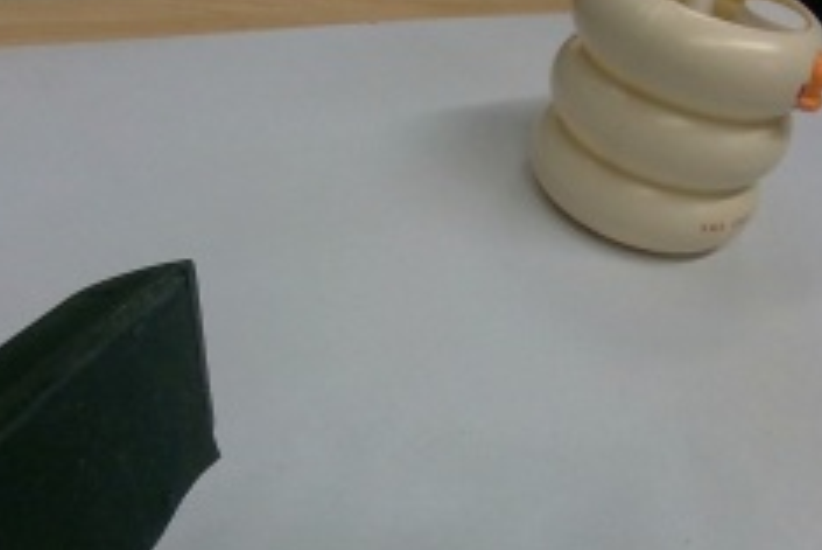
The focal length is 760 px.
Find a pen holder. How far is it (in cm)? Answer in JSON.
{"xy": [683, 82], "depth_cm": 26.6}
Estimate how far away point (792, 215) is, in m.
0.375
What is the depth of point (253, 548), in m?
0.181
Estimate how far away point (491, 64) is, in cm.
42.8
